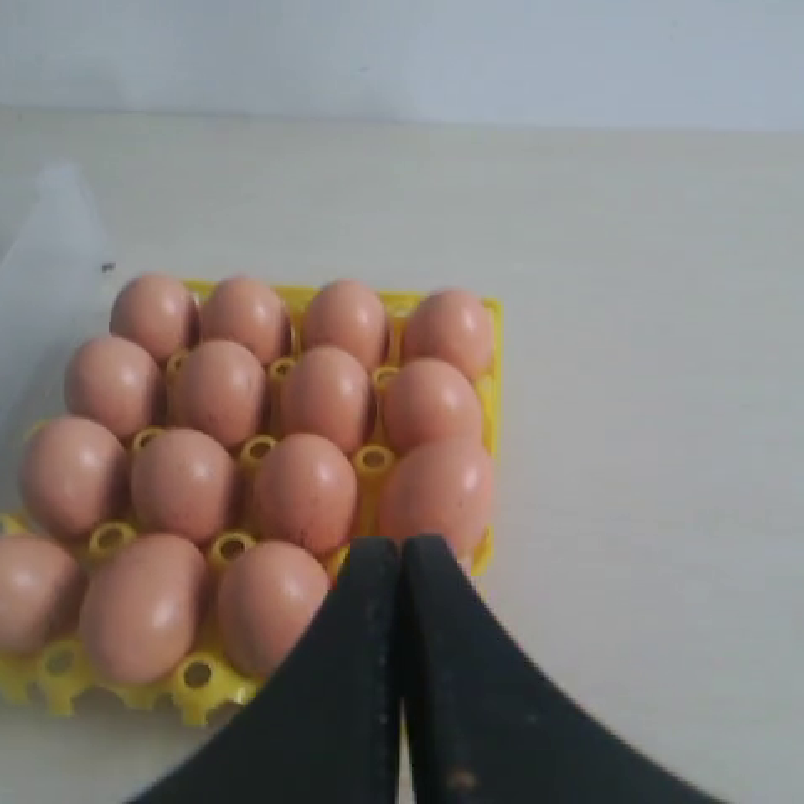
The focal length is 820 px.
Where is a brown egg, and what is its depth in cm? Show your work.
Location: (273, 590)
Endpoints: (230, 656), (299, 548)
Size in pixels = √((299 - 230)² + (656 - 548)²) = 128 px
Physical size ≈ 4.3 cm
Depth = focal length · physical size / size in pixels = 820 · 4.3 / 128 = 27.5 cm
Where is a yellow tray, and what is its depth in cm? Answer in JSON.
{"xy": [61, 674], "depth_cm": 29.1}
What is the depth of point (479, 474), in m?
0.31
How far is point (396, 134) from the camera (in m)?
0.60
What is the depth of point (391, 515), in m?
0.31
